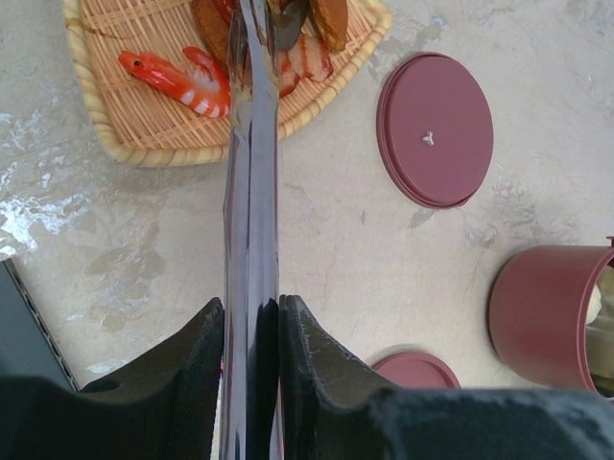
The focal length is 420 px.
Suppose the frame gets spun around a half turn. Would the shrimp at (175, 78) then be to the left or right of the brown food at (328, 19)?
right
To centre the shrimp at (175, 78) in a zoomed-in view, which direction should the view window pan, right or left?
left
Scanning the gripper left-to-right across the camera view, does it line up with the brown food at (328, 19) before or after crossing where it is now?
after
